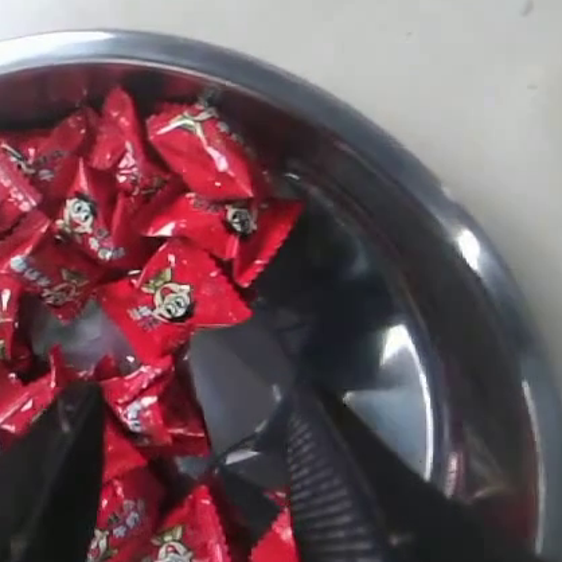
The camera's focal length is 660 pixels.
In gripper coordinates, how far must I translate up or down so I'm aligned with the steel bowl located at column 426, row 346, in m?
Down: 0.022 m

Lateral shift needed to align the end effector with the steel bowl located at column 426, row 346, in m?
Right: 0.067 m

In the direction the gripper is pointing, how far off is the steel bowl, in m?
0.070 m

